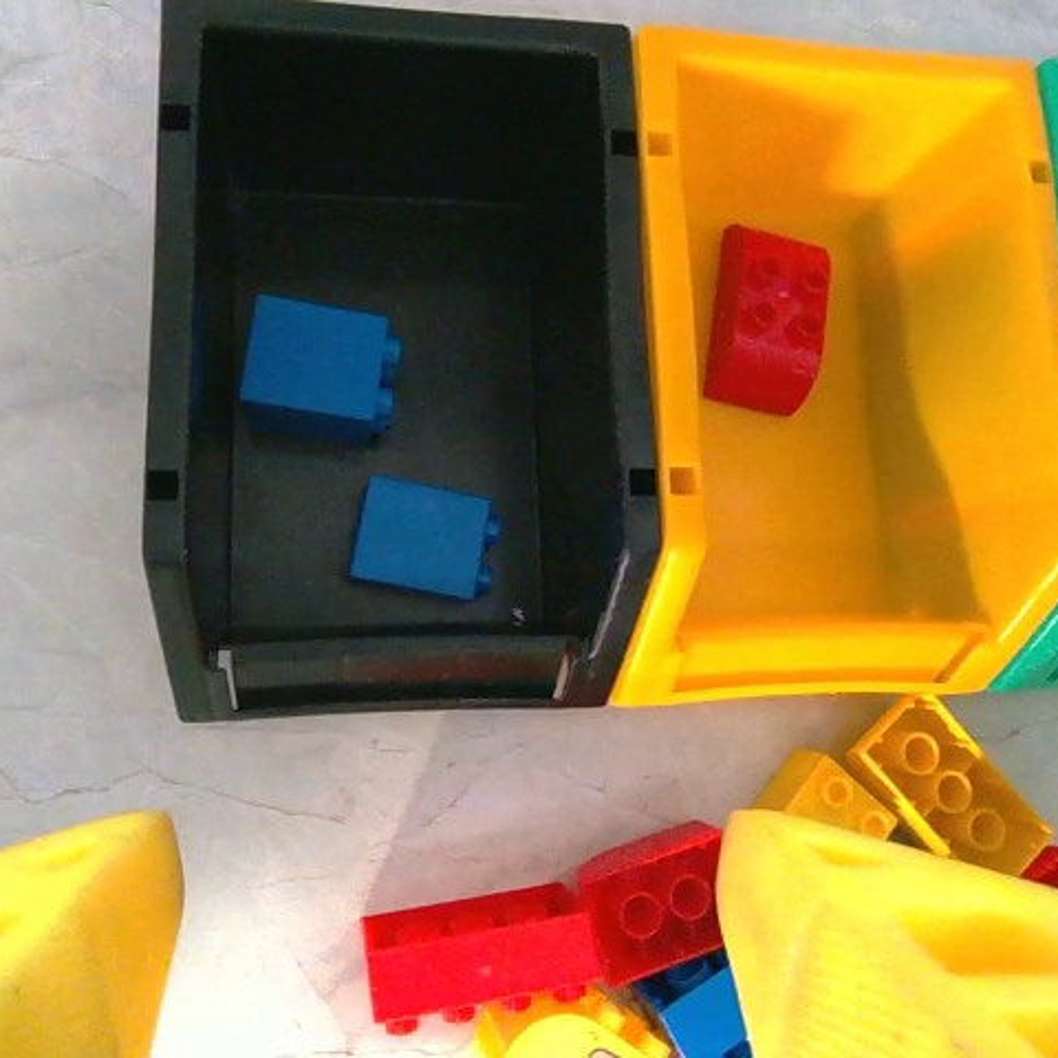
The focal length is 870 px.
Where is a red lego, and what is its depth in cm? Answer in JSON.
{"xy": [765, 320], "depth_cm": 28.1}
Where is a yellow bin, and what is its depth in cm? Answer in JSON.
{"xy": [854, 375], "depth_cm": 30.5}
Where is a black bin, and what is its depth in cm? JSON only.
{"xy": [393, 364], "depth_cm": 25.7}
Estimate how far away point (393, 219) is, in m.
0.29
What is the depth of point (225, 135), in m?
0.25
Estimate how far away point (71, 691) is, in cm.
25.8
